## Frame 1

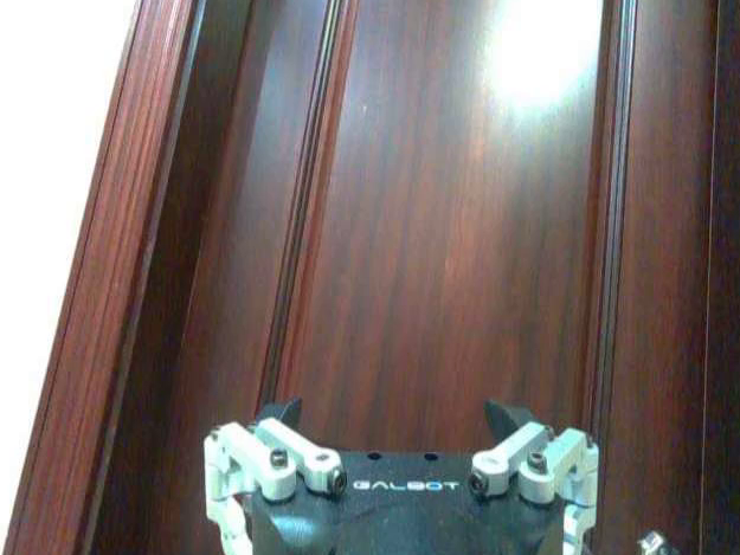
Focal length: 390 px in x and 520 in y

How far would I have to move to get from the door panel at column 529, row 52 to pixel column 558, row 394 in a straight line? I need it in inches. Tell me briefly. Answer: roughly 13.2 inches
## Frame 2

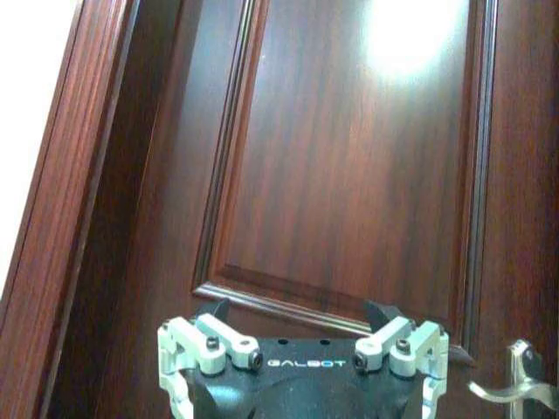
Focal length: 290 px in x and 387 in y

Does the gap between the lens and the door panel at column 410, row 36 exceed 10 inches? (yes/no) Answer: yes
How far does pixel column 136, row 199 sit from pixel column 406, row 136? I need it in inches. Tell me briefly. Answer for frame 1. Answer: ~12.5 inches
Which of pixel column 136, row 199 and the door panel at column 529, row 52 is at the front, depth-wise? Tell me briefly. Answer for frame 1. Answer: Going with pixel column 136, row 199.
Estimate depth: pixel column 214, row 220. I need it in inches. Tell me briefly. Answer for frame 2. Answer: 17.0 inches from the camera.
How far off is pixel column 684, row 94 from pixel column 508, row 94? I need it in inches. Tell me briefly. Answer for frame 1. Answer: Roughly 8.8 inches in a straight line.
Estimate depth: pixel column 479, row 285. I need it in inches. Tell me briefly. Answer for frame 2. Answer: About 16.0 inches.
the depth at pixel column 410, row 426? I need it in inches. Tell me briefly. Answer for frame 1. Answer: I'd say 17.9 inches.
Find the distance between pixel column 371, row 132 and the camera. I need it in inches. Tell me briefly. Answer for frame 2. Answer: Its depth is about 17.5 inches.
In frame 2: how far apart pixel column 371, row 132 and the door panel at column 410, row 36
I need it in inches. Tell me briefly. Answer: Somewhere around 5.6 inches.
